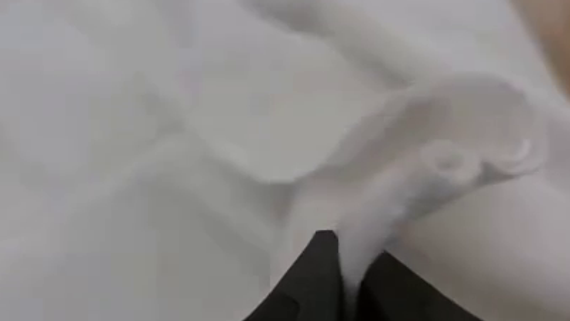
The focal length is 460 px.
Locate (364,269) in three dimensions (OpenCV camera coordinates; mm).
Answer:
(15, 20, 84)

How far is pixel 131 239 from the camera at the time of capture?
203mm

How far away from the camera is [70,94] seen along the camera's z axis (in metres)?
0.253

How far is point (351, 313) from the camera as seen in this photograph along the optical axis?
0.087 meters

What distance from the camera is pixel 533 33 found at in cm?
29.7

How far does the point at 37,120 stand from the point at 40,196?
1.91 inches

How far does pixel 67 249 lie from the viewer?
0.201 m

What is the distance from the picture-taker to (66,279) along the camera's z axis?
194mm

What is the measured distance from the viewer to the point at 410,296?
2.81 inches

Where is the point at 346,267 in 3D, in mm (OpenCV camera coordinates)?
(11, 20, 86)

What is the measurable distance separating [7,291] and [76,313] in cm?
3.1

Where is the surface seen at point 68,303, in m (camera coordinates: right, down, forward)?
(-0.088, 0.058, 0.188)

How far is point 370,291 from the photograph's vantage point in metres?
0.076

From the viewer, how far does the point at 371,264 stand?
8.4cm
